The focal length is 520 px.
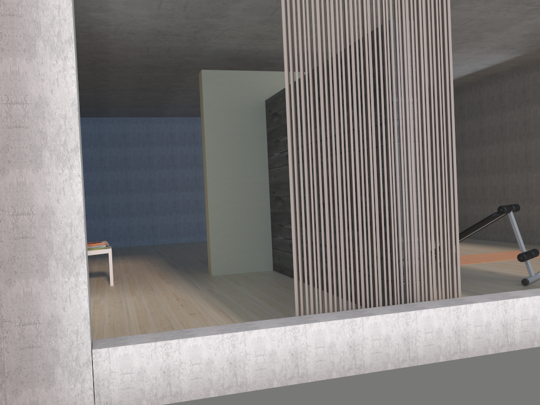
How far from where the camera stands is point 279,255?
637 centimetres

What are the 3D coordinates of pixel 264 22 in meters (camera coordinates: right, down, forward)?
(-0.05, -1.89, 5.54)

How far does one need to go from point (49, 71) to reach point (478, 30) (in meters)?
5.35

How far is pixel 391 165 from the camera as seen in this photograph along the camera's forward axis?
3211mm

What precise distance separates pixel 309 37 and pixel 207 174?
3.58 m

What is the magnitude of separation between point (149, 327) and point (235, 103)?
11.1ft

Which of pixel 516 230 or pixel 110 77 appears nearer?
pixel 516 230

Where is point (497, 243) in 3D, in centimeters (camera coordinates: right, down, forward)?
(366, 67, 852)

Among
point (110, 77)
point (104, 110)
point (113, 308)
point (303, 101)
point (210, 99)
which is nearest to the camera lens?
point (303, 101)

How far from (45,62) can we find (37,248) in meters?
0.85

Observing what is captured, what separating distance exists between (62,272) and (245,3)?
3.45m

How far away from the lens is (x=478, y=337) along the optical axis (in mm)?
3084

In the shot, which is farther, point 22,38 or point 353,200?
point 353,200

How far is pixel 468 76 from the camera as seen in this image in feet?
28.8

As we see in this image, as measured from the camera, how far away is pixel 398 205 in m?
3.17

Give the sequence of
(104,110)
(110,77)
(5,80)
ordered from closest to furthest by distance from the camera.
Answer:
(5,80)
(110,77)
(104,110)

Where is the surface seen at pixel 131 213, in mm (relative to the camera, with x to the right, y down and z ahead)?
(-2981, 229, 11210)

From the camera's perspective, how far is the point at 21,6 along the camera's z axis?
2350 millimetres

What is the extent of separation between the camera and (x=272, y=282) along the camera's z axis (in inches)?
224

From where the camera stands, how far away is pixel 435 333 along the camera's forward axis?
2998mm

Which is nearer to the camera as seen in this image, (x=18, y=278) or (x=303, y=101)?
(x=18, y=278)

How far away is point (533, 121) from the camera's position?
803cm

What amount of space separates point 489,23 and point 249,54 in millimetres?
2832
